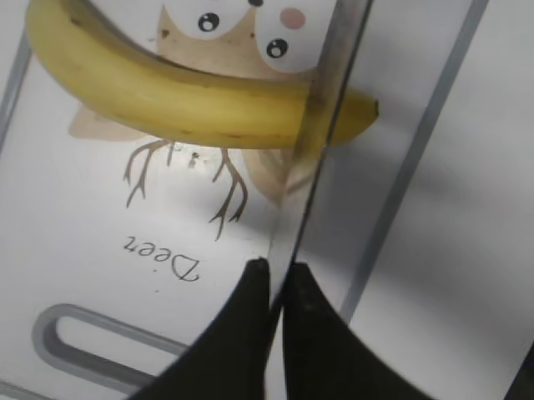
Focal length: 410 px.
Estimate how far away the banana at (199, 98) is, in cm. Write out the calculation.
Actual size ≈ 14.2 cm
Edges: (27, 33), (296, 135)
Apparent size = √((296 - 27)² + (135 - 33)²) = 288 px
Depth = focal length · actual size / apparent size = 410 · 14.2 / 288 = 20.2 cm
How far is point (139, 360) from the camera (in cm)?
25.5
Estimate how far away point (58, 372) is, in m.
0.257
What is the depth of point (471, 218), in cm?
24.1
